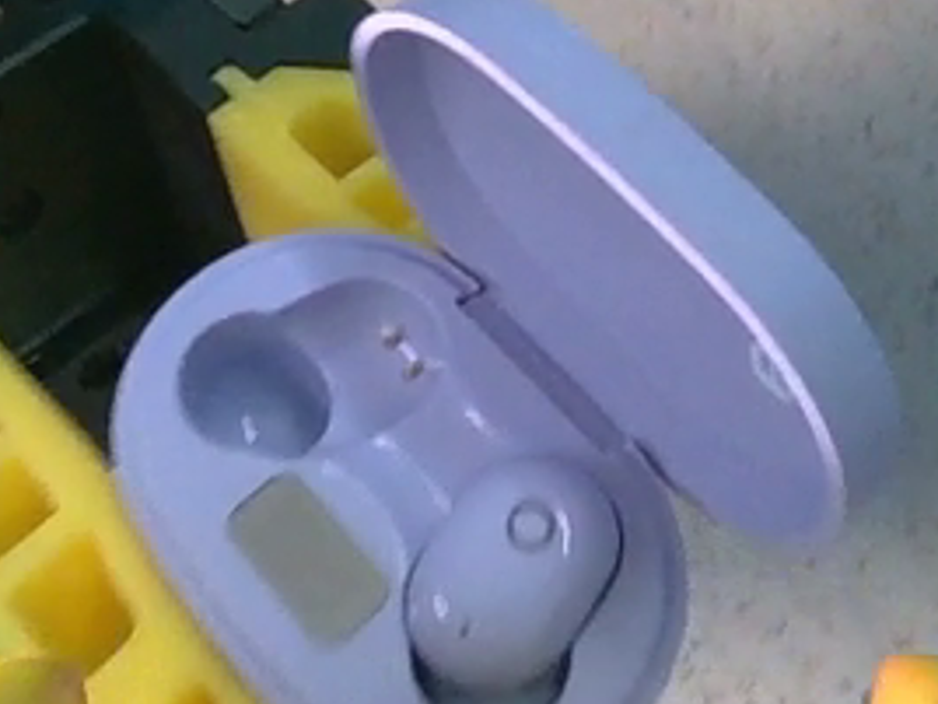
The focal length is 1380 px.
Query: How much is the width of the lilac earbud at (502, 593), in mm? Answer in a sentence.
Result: The lilac earbud at (502, 593) has a width of 15 millimetres.
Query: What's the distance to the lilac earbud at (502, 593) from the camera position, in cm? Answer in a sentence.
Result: Measured from the camera, the lilac earbud at (502, 593) is 11.7 centimetres away.
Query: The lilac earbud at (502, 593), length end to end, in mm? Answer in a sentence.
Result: Lengthwise, the lilac earbud at (502, 593) comes in at around 22 millimetres.
